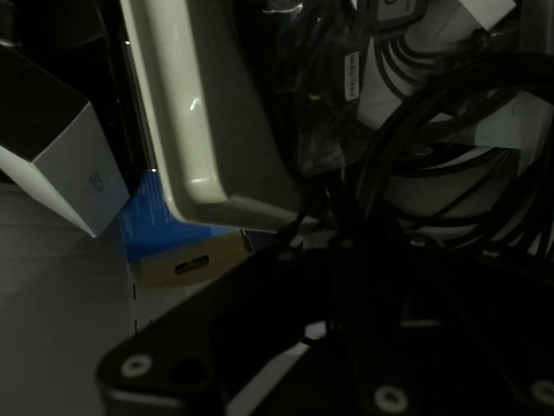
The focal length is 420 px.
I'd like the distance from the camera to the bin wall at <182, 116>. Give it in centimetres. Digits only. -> 15
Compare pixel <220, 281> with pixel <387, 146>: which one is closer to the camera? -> pixel <220, 281>
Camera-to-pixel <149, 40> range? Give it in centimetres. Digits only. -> 14
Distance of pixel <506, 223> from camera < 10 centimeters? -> Nope
